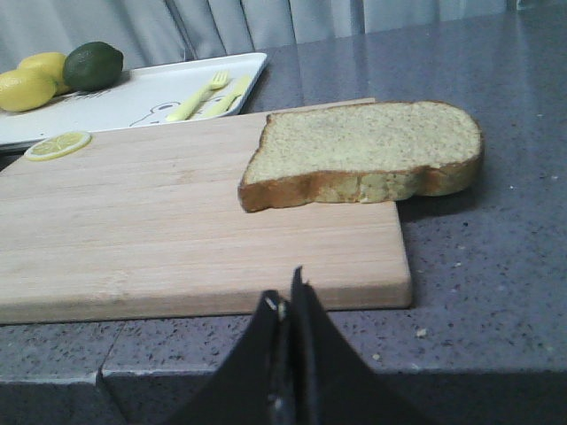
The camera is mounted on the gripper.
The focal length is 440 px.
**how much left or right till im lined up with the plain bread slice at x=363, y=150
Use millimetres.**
Just about 47 millimetres right.

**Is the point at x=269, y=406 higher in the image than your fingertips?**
No.

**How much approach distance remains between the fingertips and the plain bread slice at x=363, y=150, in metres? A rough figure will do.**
Looks like 0.17 metres.

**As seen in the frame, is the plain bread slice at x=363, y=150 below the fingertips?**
No.

